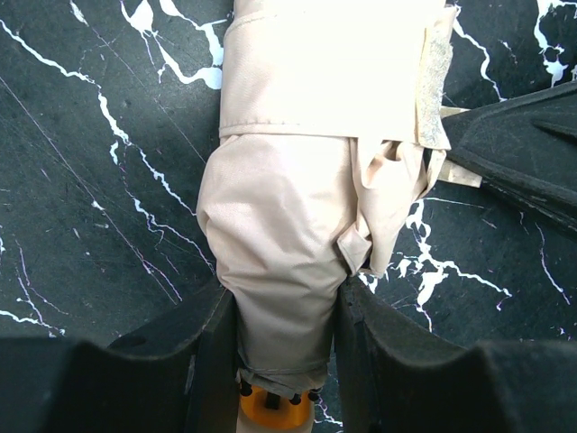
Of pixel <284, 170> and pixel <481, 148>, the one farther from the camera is pixel <481, 148>.
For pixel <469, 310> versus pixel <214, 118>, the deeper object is pixel <469, 310>.
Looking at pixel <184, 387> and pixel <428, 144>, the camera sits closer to pixel <184, 387>.
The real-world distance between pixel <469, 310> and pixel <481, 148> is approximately 3.4 inches.
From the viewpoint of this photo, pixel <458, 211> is 6.8 inches away.
